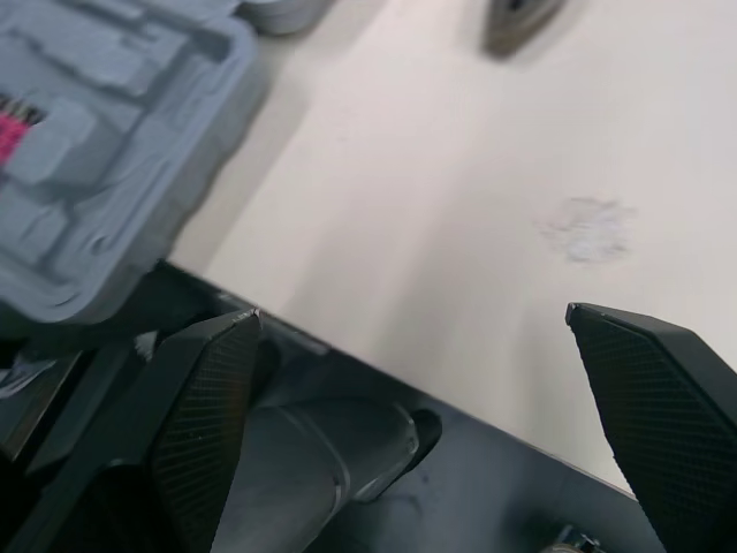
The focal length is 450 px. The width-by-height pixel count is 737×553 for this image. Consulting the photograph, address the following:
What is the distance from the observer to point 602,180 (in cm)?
15.7

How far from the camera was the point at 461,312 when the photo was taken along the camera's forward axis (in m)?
0.151

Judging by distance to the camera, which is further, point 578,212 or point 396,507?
point 396,507

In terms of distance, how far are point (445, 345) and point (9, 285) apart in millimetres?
142

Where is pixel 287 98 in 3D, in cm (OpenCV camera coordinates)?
(-3.3, -7.2, 17.8)

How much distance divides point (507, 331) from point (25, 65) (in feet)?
0.703

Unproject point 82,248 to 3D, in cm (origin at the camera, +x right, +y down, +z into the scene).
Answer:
(-10.0, -1.1, 15.4)

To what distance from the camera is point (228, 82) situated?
155 millimetres

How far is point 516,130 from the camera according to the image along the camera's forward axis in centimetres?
16.5

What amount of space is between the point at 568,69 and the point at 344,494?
287 mm

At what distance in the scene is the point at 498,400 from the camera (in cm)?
14.3

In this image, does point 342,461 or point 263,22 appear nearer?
point 263,22

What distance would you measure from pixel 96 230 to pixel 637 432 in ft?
0.556

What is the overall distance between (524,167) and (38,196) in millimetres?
177

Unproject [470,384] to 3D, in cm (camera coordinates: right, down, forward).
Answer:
(3.2, 3.3, 14.5)

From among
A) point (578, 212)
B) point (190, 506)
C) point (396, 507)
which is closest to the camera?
point (190, 506)

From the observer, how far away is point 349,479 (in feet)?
1.027

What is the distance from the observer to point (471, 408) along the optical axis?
0.143 metres

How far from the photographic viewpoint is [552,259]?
0.498ft

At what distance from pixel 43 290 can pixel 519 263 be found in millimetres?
156

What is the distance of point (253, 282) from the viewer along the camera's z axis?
161 millimetres

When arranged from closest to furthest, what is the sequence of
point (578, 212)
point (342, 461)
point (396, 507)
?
point (578, 212), point (342, 461), point (396, 507)

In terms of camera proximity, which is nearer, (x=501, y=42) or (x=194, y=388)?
(x=194, y=388)
